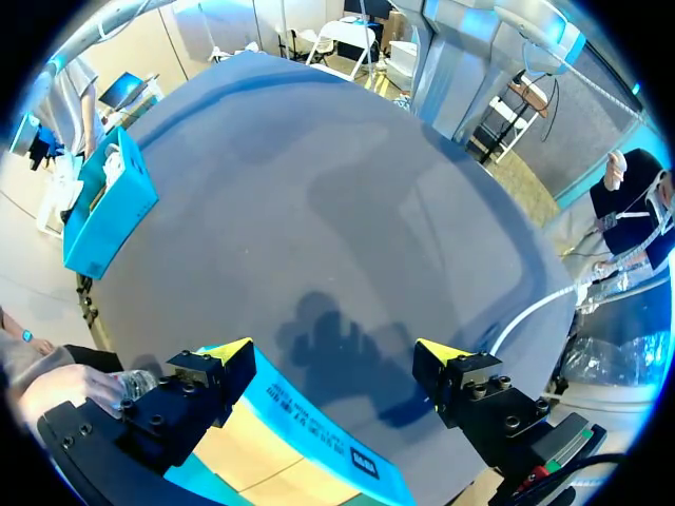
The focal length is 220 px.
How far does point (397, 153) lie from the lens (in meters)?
0.444

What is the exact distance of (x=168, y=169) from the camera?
0.434 meters

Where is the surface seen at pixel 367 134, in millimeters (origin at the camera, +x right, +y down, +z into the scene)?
(74, -288, 459)

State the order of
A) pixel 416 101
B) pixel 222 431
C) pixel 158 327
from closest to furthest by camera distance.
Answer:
pixel 222 431 < pixel 158 327 < pixel 416 101

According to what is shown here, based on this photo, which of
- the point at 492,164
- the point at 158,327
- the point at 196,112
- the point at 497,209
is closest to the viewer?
the point at 158,327

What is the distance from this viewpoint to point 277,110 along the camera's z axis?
1.593ft

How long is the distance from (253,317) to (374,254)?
23.0cm

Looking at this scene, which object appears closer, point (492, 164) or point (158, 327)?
point (158, 327)

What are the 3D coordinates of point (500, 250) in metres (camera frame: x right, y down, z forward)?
(0.356, -0.017, 0.386)

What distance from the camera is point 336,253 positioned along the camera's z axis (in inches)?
14.81

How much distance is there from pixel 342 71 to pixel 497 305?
2505 millimetres

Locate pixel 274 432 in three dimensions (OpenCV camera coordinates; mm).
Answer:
(-61, 175, 167)

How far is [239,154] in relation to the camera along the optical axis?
0.439m

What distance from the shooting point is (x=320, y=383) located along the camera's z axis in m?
0.315

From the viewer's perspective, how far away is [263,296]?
0.353 meters

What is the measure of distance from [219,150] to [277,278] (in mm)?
361

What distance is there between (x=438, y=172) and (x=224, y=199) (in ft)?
1.518

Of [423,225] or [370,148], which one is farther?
[370,148]

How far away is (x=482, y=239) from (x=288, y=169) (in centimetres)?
42.9

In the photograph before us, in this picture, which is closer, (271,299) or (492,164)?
(271,299)

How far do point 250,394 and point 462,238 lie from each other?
1.432 ft

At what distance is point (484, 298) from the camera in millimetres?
357

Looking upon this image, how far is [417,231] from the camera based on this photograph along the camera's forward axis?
1.284ft
